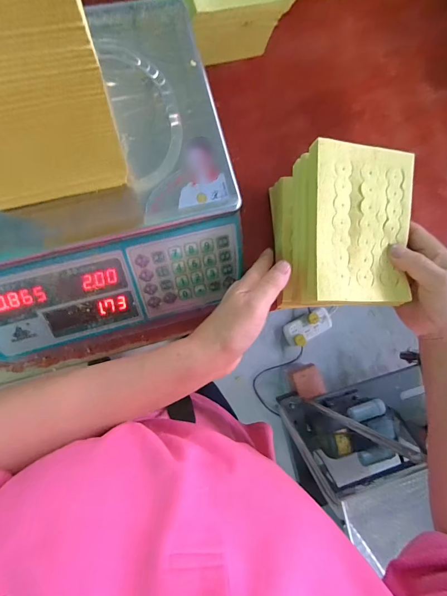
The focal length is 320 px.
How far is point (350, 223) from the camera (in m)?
0.315
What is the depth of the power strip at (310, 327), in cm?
136.0
